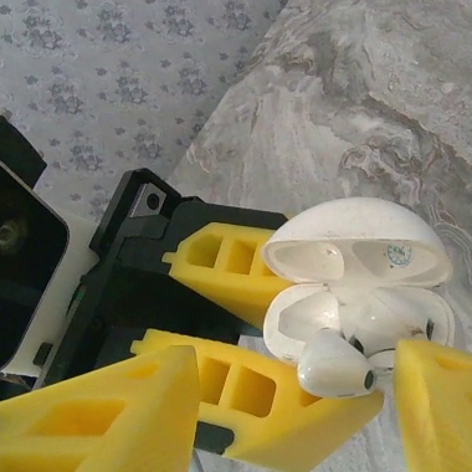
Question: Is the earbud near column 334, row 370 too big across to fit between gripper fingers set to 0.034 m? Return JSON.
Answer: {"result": false}

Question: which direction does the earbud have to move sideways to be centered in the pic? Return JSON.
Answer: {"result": "left"}

